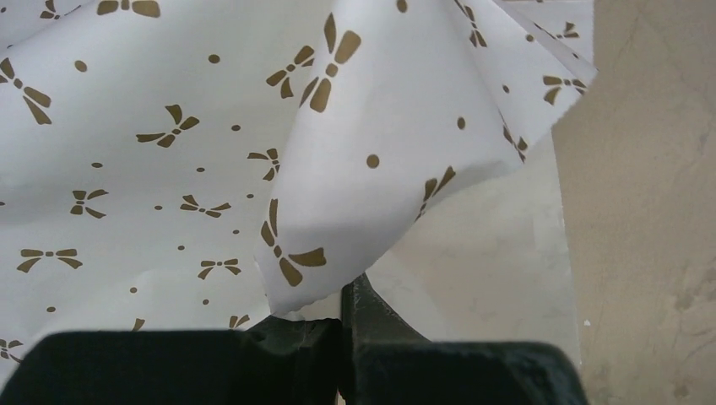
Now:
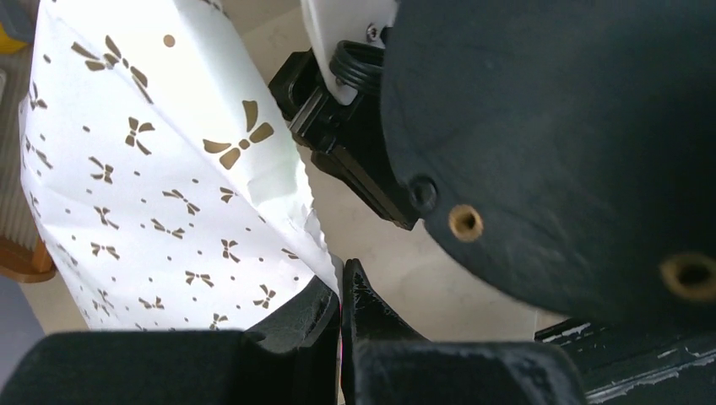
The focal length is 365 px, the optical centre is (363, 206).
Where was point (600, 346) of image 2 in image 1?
out of view
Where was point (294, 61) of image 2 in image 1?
moved
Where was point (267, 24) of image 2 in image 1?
out of view
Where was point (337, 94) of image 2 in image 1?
out of view
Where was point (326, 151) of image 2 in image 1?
moved
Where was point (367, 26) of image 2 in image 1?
out of view
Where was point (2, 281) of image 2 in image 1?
out of view
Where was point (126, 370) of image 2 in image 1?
on the gripper
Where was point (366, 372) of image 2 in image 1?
on the gripper
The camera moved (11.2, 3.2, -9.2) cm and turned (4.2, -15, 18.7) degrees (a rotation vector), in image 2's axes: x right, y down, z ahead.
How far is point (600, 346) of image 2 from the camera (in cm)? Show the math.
Match in image 1: out of view, so can't triangulate
Depth by eye ≈ 32.0 cm
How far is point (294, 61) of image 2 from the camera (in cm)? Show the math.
Match in image 1: it moved, so can't triangulate
Depth by eye ≈ 13.6 cm
